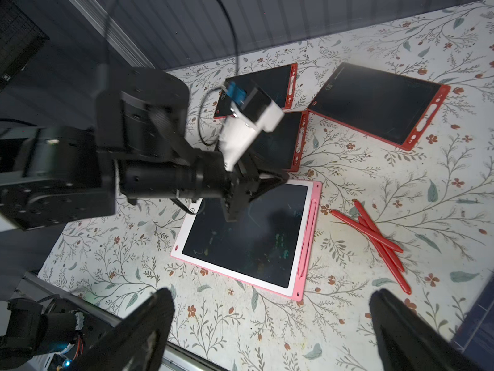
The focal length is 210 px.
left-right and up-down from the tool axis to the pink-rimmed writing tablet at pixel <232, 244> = left by 0.08m, down by 0.18m
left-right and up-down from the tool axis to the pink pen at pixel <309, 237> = right by 0.05m, down by 0.14m
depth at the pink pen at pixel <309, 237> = 0.35m
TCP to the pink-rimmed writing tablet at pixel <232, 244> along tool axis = 0.23m
